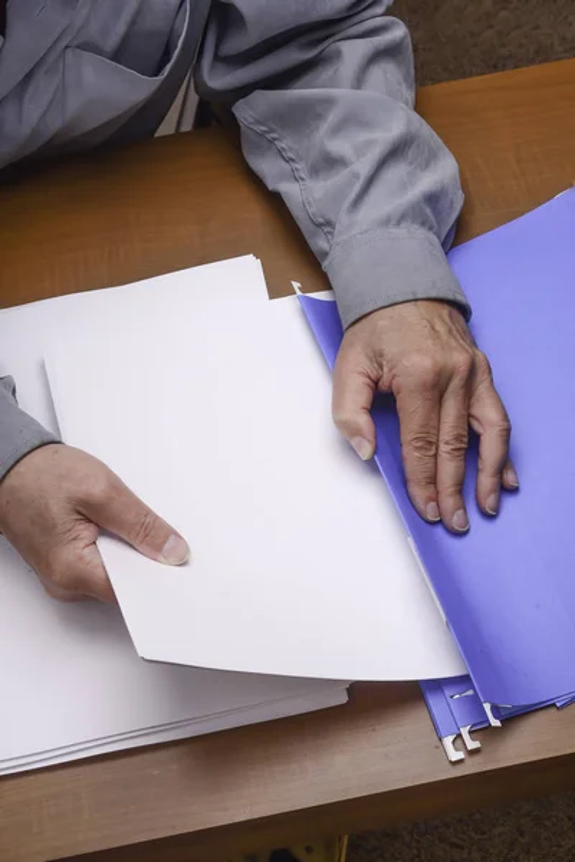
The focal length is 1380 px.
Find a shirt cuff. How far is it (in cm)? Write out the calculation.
Position in the image: (390, 272)
Endpoints: (327, 273), (452, 272)
Apparent size = √((452 − 327)² + (273 − 272)²) = 125 px
Physical size ≈ 10.4 cm
Depth = focal length × physical size / apparent size = 1380 × 10.4 / 125 = 114.8 cm
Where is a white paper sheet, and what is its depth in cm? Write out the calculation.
Position in the image: (245, 493)
Endpoints: (118, 312), (374, 677)
Apparent size = √((374 − 118)² + (677 − 312)²) = 446 px
Physical size ≈ 34.2 cm
Depth = focal length × physical size / apparent size = 1380 × 34.2 / 446 = 105.8 cm
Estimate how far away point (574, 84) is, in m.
1.302
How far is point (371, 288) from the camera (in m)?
1.132
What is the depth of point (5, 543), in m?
1.080
